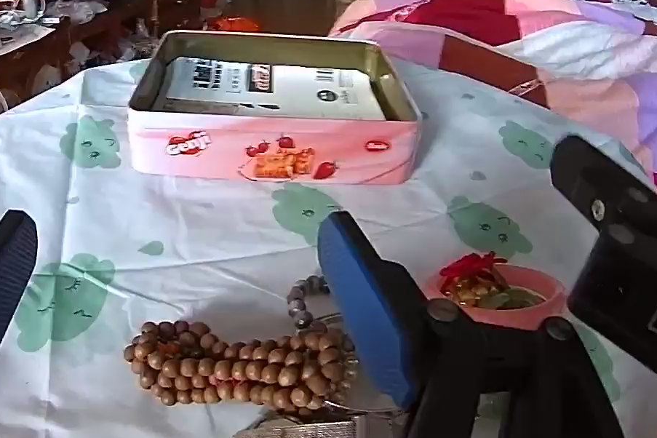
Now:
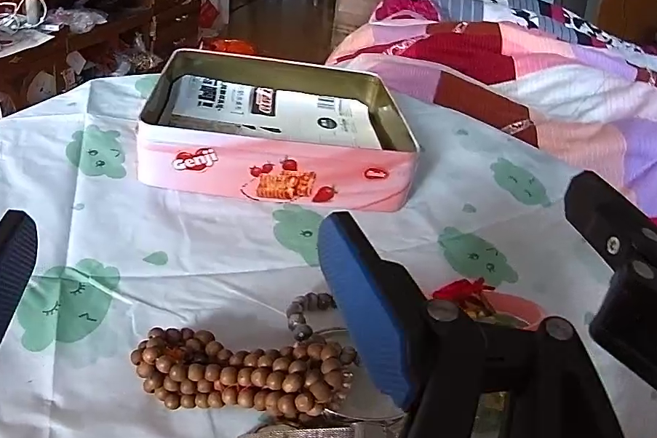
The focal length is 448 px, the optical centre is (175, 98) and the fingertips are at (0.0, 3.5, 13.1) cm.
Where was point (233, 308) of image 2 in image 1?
[231, 296]
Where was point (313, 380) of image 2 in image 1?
[310, 373]
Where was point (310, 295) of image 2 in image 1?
[311, 278]
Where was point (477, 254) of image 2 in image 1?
[489, 224]
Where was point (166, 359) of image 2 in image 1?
[158, 354]
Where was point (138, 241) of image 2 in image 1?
[134, 232]
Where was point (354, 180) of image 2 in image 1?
[355, 153]
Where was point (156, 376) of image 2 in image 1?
[149, 373]
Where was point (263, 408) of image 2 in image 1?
[260, 403]
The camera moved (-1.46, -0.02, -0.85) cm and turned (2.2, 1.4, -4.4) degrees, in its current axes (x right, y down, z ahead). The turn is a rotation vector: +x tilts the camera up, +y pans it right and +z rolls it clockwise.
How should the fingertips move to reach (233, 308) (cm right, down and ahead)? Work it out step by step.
In image 1: (231, 296)
Lens distortion: too large to triangulate
Depth by eye ~ 21.1 cm
Right of the camera ~ 3.0 cm
Down from the camera ~ 10.8 cm
From the fingertips = (right, down, depth) - fingertips = (3.0, 10.8, 21.1) - (0.0, 3.5, 13.1) = (3.0, 7.3, 8.0) cm
Between the fingers? no
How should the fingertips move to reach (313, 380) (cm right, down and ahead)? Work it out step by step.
In image 1: (310, 373)
Lens distortion: too large to triangulate
Depth by eye ~ 13.7 cm
Right of the camera ~ 5.1 cm
Down from the camera ~ 10.5 cm
From the fingertips = (right, down, depth) - fingertips = (5.1, 10.5, 13.7) - (0.0, 3.5, 13.1) = (5.1, 7.0, 0.6) cm
Between the fingers? no
